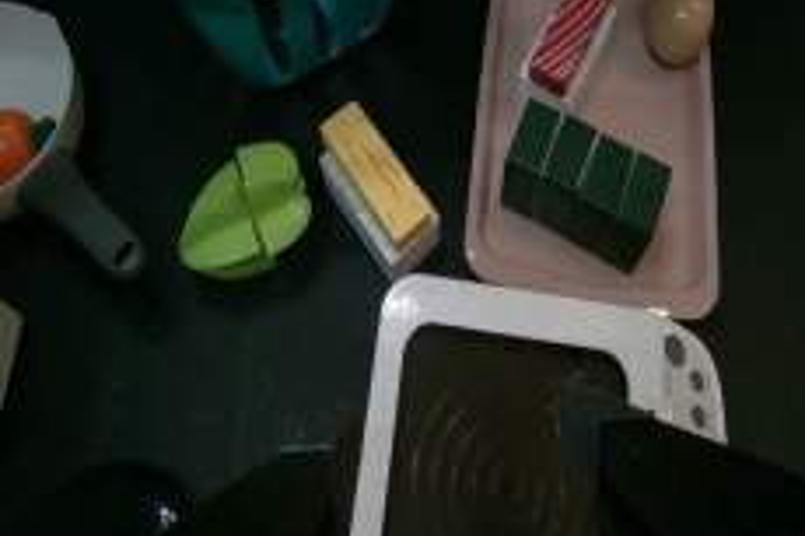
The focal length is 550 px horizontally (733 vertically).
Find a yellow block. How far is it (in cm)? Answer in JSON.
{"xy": [376, 183], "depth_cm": 31.3}
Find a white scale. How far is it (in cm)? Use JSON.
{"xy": [519, 492], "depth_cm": 26.0}
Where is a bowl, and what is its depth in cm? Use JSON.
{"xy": [29, 106], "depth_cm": 36.1}
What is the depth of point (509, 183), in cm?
32.6
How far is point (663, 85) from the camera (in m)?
0.370
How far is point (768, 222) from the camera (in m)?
0.343
